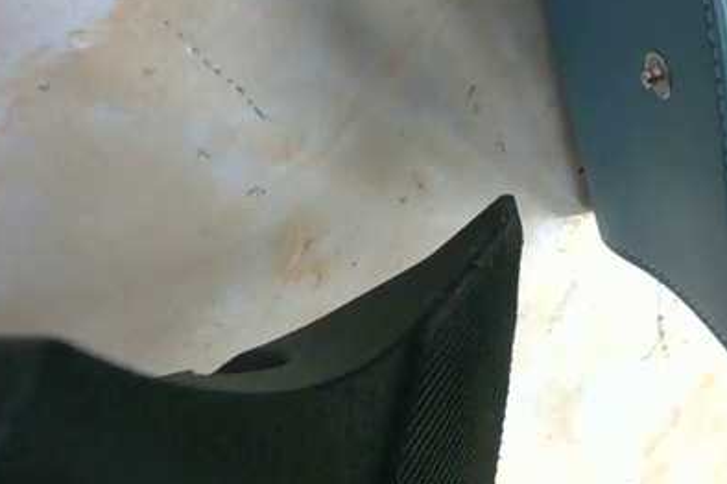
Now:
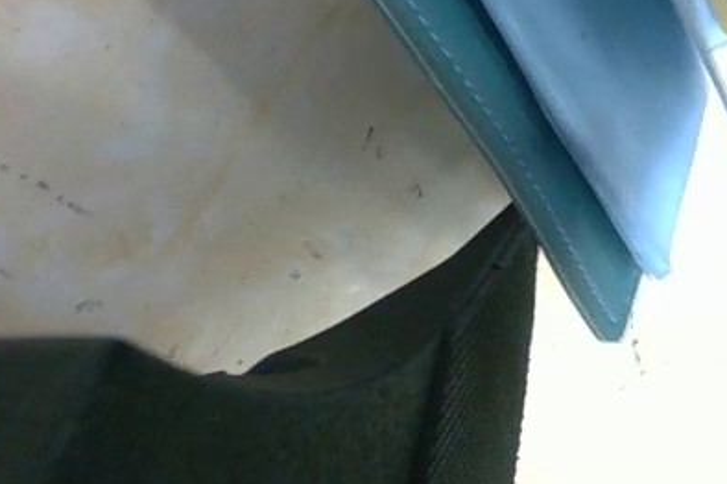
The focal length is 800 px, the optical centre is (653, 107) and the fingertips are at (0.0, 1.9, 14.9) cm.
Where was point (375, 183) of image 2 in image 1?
[470, 134]
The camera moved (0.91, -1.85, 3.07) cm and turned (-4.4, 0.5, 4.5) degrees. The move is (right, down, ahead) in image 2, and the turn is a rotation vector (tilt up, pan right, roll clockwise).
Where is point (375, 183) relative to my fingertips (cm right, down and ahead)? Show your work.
Same point in image 1: (470, 134)
Lens distortion: small
Corrected for the turn = (470, 134) rotated by (4.4, -0.5, -4.5) degrees = (463, 87)
Disparity in y = 87 − 183 = -96 px
Pixels from centre = 87 − 107 = -20 px
Depth = (focal length × move down − pixels from centre × move ahead) ÷ disparity = (800 × (-1.85) − (-20) × 3.07) ÷ (-96) = (-1480 − (-61.4)) ÷ (-96) = -1418.6 ÷ (-96) = 14.8 cm
Right of the camera = (x − centre x) × depth ÷ focal length = (375 − 653) × 14.8 ÷ 800 = -5.1 cm
Down from the camera = (y − centre y) × depth ÷ focal length = (183 − 107) × 14.8 ÷ 800 = 1.4 cm
Offset = (right, down, depth) − fingertips = (-5.1, 1.4, 14.8) − (0.0, 1.9, 14.9) = (-5.1, -0.5, -0.1) cm
If I closed now, would that point be between the fingertips? no
